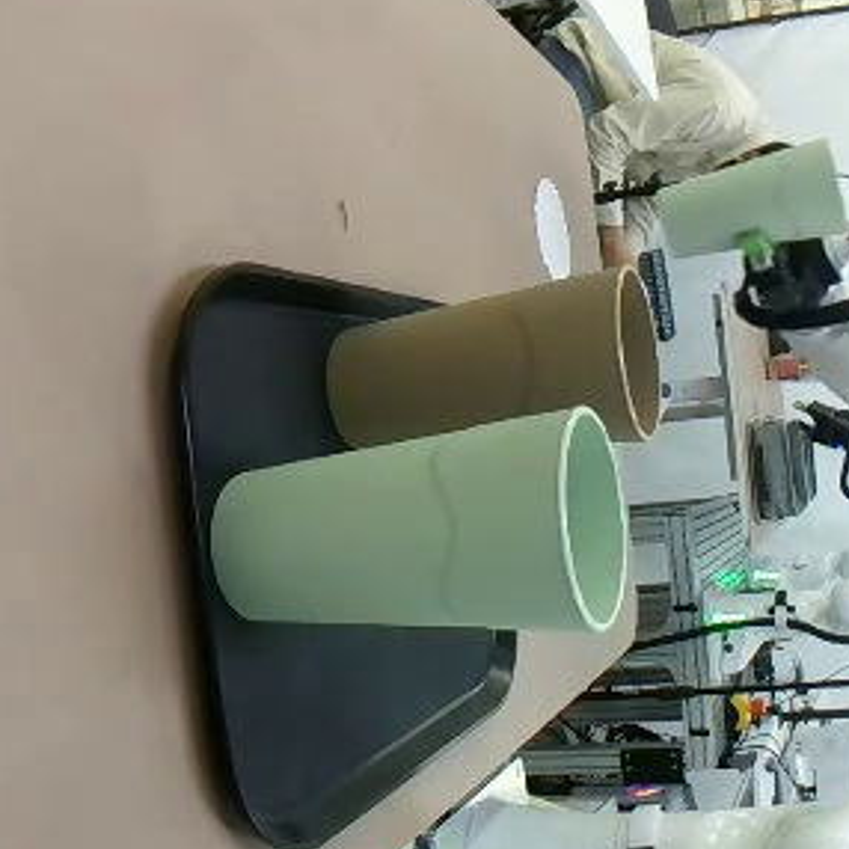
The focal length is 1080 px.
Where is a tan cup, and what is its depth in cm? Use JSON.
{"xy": [568, 342], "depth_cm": 48.4}
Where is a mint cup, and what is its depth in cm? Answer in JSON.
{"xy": [488, 526], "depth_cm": 38.5}
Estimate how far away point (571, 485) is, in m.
0.45
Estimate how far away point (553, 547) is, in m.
0.38
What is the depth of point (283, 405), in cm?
49.7
